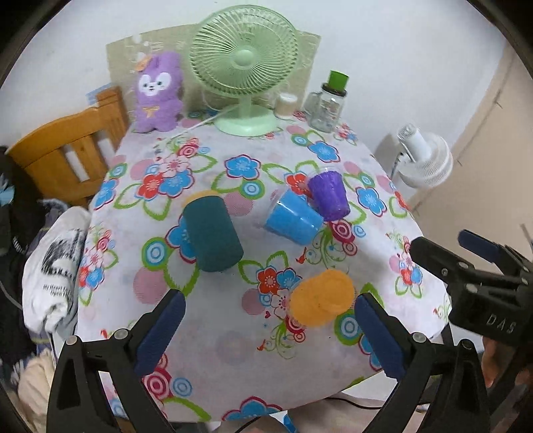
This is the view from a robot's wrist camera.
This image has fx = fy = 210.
How far does the purple cup located at 328,194 lie from the point of view of this shot? Reply in plain English.
The estimated depth of the purple cup located at 328,194 from the camera is 33.0 centimetres.

How far does the green desk fan located at 244,63 lie from the point of view of this shot? Reply in plain English.
The estimated depth of the green desk fan located at 244,63 from the camera is 27.9 centimetres.

How far does the white floor fan located at 425,160 lie from the point of view of this shot? Reply in plain English.
The estimated depth of the white floor fan located at 425,160 from the camera is 62.9 centimetres.

How far does the green lid lie from the point of view of this shot? Reply in plain English.
The estimated depth of the green lid from the camera is 41.0 centimetres.

How far does the small white pot lie from the point of view of this shot? Reply in plain English.
The estimated depth of the small white pot from the camera is 51.0 centimetres.

How far does the purple plush toy lie from the point of view of this shot? Reply in plain English.
The estimated depth of the purple plush toy from the camera is 36.9 centimetres.

the depth at the dark teal cup located at 212,232? Reply in plain English.
The camera is separated from the dark teal cup located at 212,232 by 26.2 centimetres.

